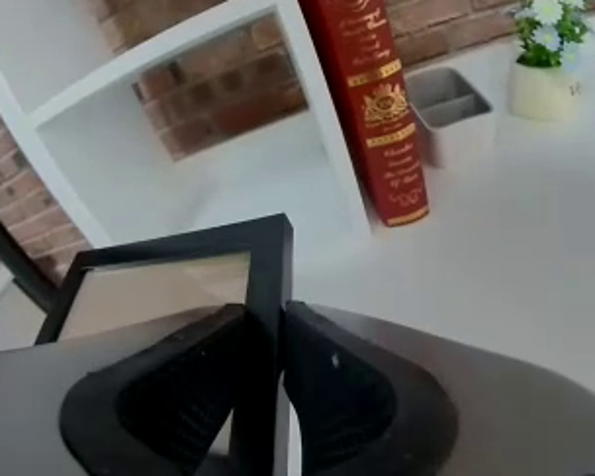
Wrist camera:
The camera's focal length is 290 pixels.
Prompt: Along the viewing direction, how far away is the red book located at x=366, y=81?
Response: Approximately 21.0 cm.

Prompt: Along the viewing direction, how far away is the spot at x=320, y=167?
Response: Approximately 43.2 cm.

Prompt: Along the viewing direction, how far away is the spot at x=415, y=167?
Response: Approximately 26.6 cm.

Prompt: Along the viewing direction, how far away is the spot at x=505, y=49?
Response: Approximately 39.8 cm.

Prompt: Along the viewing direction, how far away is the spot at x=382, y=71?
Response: Approximately 20.3 cm.

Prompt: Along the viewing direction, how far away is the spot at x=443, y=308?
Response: Approximately 23.6 cm.

